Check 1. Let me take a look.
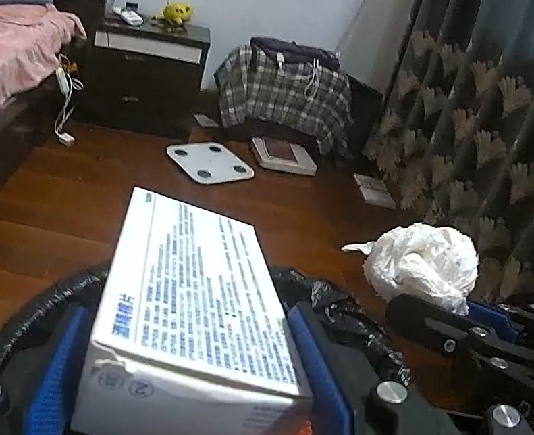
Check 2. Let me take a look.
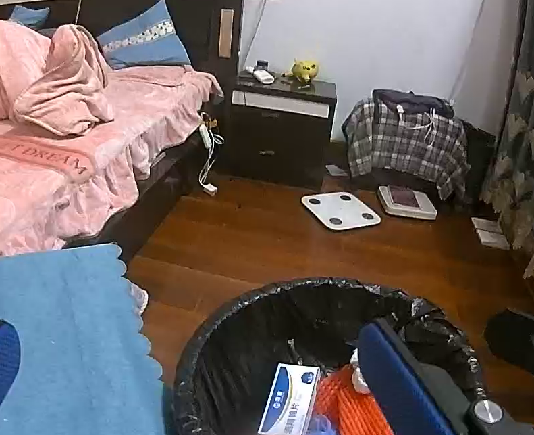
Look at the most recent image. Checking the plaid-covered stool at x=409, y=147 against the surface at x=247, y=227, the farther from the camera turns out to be the plaid-covered stool at x=409, y=147.
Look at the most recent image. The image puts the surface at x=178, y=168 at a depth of 1.62m.
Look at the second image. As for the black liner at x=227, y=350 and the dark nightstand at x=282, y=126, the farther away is the dark nightstand.
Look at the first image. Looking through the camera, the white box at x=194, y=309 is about 0.10m away.
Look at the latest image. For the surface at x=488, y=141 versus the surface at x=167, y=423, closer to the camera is the surface at x=167, y=423.
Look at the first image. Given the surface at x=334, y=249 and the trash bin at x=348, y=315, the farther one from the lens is the surface at x=334, y=249.
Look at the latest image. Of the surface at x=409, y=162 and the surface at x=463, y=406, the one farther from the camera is the surface at x=409, y=162.
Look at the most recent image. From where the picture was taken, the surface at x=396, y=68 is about 2.04m away.
